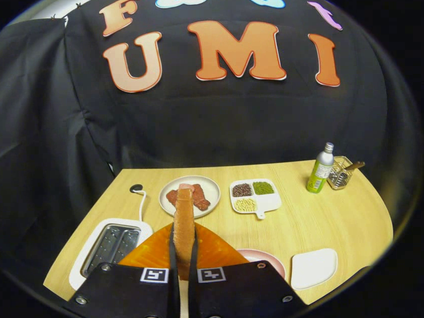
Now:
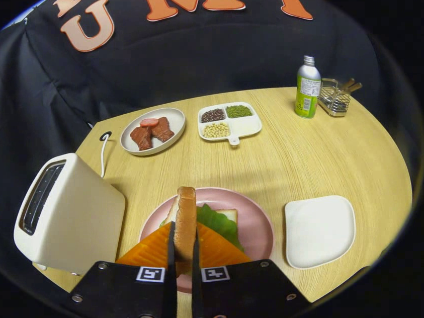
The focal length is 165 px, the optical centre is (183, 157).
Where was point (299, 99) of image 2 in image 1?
[312, 179]
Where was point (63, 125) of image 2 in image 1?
[84, 159]
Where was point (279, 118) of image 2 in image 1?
[294, 194]
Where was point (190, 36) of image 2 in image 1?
[230, 105]
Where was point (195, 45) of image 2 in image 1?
[232, 114]
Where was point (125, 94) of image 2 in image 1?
[154, 145]
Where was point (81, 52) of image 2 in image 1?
[120, 90]
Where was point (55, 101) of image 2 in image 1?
[81, 134]
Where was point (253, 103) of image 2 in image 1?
[273, 179]
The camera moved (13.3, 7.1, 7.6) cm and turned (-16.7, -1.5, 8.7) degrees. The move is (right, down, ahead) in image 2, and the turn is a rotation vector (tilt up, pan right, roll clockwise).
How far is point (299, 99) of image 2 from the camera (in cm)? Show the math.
In image 1: (312, 179)
Lens distortion: too large to triangulate
Depth by eye ≈ 34.2 cm
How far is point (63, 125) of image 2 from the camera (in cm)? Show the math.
In image 1: (84, 159)
Lens distortion: too large to triangulate
Depth by eye ≈ 73.9 cm
